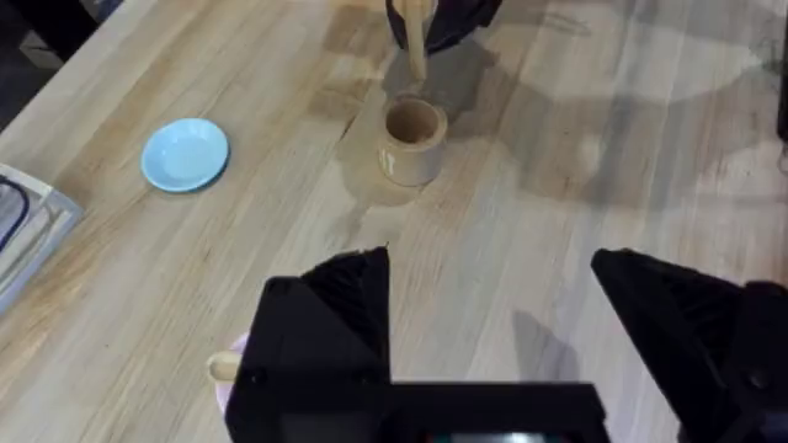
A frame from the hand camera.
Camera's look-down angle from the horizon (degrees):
65°
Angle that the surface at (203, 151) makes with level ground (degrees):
6°
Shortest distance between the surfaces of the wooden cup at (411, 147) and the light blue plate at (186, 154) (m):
0.143 meters
